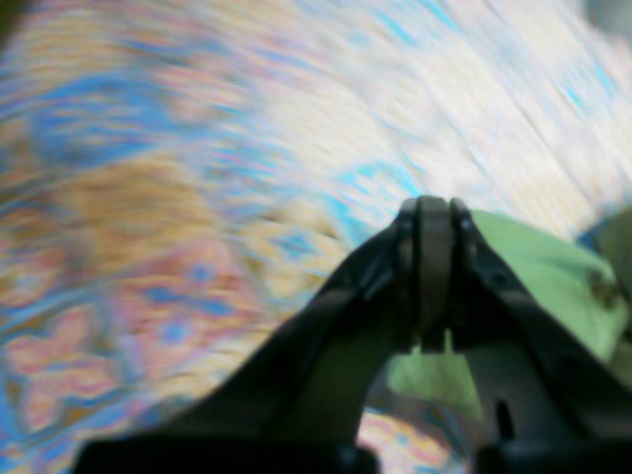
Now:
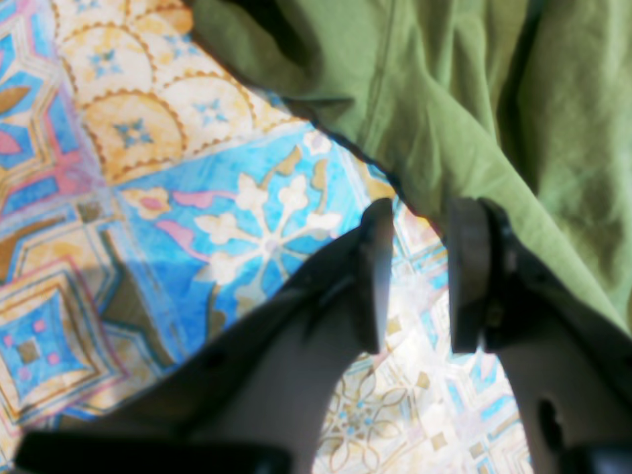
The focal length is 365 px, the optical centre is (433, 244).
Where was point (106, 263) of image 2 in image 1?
out of view
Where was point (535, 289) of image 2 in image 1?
on the gripper
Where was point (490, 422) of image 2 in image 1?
out of view
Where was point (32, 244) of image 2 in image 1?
out of view
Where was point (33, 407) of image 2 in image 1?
out of view
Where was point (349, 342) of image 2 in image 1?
on the gripper
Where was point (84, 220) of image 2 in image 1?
out of view
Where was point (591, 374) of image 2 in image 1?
on the gripper
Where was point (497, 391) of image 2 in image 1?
out of view
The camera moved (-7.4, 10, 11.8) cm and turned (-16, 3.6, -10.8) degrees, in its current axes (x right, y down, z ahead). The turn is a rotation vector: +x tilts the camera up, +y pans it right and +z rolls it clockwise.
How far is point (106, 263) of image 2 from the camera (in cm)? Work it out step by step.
In image 1: out of view, so can't triangulate
Depth by eye ≈ 13.5 cm
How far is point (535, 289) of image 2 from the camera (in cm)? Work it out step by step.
In image 1: it moves with the camera, so can't triangulate
Depth by eye ≈ 8.1 cm
